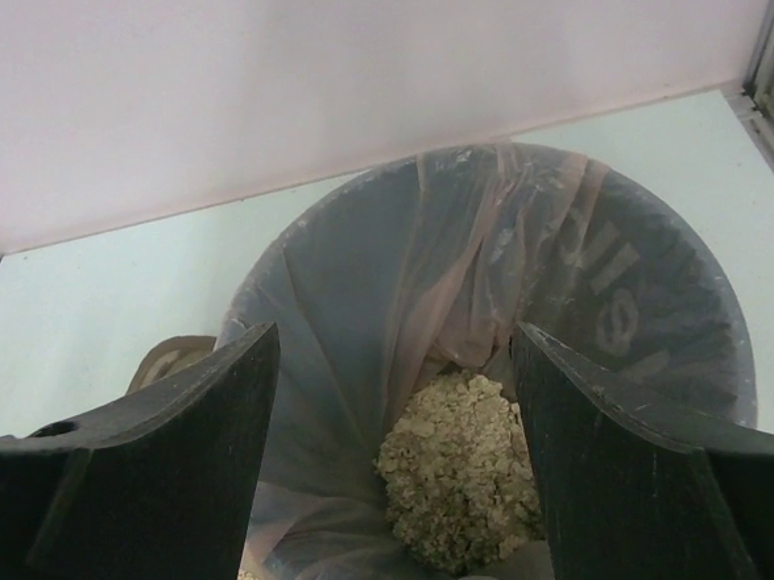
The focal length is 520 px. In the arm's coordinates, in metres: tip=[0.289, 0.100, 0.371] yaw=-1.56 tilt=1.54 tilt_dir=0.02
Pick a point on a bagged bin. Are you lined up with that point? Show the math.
Bagged bin: pixel (408, 274)
Spot straight below the gripper: (519, 534)
Error right in the picture ~ -0.034 m
Error up in the picture ~ 0.127 m
Picture right, in the arm's axes = (cos(yaw), sin(yaw)) = (cos(-1.56), sin(-1.56)) = (0.011, -1.000)
Picture up, in the arm's axes = (-sin(yaw), cos(yaw)) = (1.000, 0.011)
Move = error right * picture right + error up * picture up = -0.034 * (0.011, -1.000) + 0.127 * (1.000, 0.011) = (0.127, 0.035) m
Goal = tip + move = (0.289, 0.100) + (0.127, 0.035) = (0.416, 0.135) m
Length of the move = sqrt(0.127**2 + 0.035**2) = 0.132 m
Lined up (within 0.02 m)? 0.132 >= 0.02, so no
